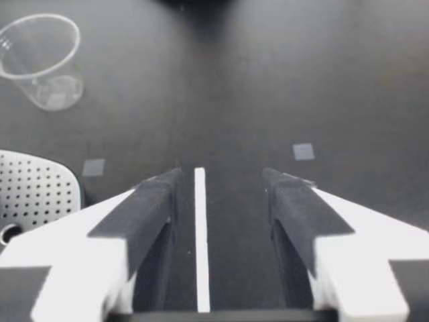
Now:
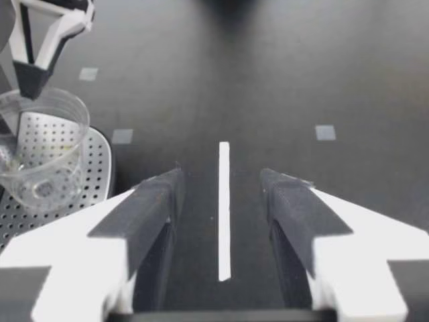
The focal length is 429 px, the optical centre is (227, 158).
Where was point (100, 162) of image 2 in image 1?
[68, 201]
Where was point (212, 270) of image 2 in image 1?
[191, 309]
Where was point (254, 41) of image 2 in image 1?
[227, 56]
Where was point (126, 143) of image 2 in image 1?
[97, 174]
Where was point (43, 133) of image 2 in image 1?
[9, 172]
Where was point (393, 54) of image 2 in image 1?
[371, 62]
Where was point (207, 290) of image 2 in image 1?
out of view
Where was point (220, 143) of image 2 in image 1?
[195, 169]
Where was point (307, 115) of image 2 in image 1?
[284, 133]
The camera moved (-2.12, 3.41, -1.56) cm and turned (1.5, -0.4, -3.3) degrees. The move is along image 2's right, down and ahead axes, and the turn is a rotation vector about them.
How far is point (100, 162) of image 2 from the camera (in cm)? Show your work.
Match in image 1: (68, 201)
Lens distortion: small
With the camera's turn undone = (68, 201) rotated by (-1.5, 0.4, 3.3) degrees = (68, 203)
Shift in y = 203 − 162 = 41 px
Pixels from centre = 203 − 158 = 45 px
Depth = (focal length × move down − pixels from centre × move ahead) / shift = (429 × 3.41 − 45 × (-1.56)) / 41 = (1462.89 − (-70.2)) / 41 = 1533.09 / 41 = 37.4 cm
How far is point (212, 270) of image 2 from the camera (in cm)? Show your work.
Match in image 1: (191, 309)
Lens distortion: small
With the camera's turn undone = (191, 309) rotated by (-1.5, 0.4, 3.3) degrees = (185, 319)
Shift in y = 319 − 270 = 49 px
Pixels from centre = 319 − 158 = 161 px
Depth = (focal length × move down − pixels from centre × move ahead) / shift = (429 × 3.41 − 161 × (-1.56)) / 49 = (1462.89 − (-251.16)) / 49 = 1714.05 / 49 = 35.0 cm
